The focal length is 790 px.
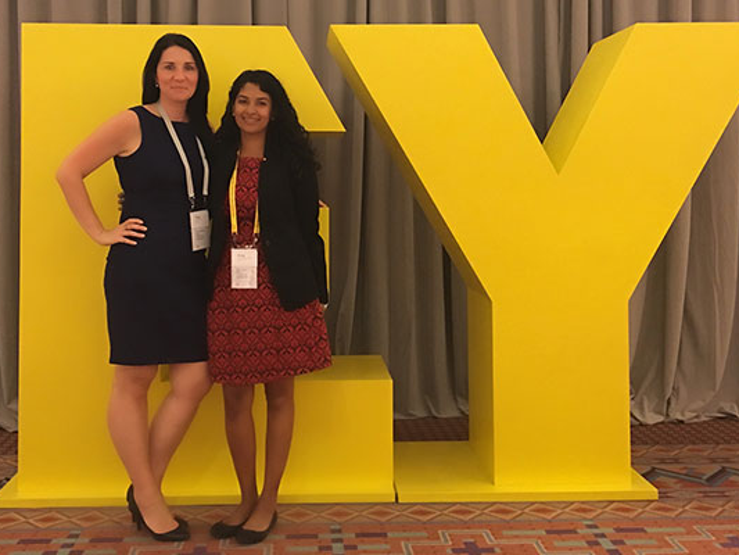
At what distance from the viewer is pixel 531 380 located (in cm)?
264

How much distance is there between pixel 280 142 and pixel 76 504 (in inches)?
52.9

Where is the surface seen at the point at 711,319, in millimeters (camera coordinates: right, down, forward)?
(1595, 197, 3656)

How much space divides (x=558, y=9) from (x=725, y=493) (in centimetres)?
220

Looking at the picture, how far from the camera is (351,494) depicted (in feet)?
8.54

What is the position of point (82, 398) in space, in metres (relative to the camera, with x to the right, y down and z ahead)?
(-0.95, 0.40, 2.64)

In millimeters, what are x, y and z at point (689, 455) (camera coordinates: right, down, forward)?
(1264, 703, 3098)

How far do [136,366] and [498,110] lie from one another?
140 cm

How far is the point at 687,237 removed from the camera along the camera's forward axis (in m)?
3.56

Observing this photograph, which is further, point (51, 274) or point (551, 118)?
point (551, 118)

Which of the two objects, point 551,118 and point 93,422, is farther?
point 551,118

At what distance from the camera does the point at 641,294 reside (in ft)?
11.9

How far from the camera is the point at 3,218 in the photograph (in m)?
3.45

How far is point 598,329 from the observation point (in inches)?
104

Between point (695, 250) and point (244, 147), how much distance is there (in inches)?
92.6

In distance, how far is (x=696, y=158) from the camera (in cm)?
260

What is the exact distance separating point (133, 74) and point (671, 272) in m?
2.46

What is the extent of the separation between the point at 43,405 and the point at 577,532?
5.72 ft

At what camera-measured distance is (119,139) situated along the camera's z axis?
2.24m

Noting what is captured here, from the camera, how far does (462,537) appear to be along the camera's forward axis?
228 cm
